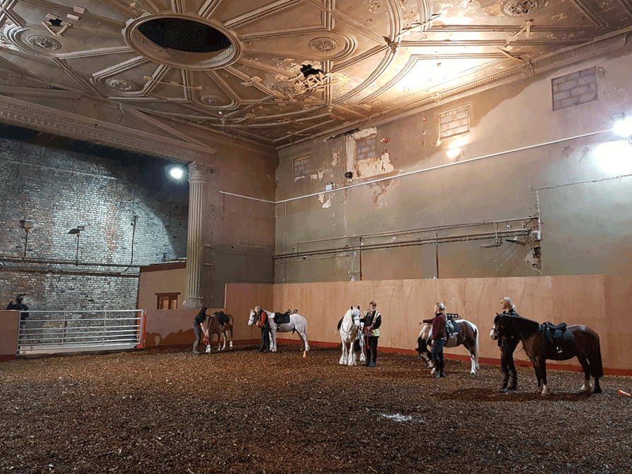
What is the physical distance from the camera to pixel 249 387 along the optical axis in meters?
7.42

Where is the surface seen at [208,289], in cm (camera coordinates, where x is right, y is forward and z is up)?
(-402, 1613, -196)

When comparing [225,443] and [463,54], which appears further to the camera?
[463,54]

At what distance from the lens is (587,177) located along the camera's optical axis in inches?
422

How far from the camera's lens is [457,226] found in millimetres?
13114

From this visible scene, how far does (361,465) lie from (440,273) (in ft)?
33.6

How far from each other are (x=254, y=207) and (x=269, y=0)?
9.65m

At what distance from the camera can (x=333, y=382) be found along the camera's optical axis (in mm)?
7942

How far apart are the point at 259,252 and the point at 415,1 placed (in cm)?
1131

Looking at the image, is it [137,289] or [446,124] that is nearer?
[446,124]

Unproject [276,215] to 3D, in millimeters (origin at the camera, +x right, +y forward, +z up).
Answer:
(-1736, 18772, 947)

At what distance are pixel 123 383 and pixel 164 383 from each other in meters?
0.76

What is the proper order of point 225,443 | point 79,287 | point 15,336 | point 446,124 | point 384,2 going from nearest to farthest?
point 225,443, point 384,2, point 15,336, point 446,124, point 79,287

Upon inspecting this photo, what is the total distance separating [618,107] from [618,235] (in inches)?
124

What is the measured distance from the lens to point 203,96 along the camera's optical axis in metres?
14.0

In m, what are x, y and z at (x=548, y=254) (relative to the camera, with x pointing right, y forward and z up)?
(6.11, 11.18, -0.46)

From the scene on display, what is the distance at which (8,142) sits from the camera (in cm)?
1629

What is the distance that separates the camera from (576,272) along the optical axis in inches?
419

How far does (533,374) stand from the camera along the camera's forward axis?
29.1 ft

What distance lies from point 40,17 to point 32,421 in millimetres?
9132

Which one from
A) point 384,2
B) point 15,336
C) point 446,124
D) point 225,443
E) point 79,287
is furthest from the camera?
point 79,287

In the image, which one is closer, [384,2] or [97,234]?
[384,2]

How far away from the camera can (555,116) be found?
37.6 ft
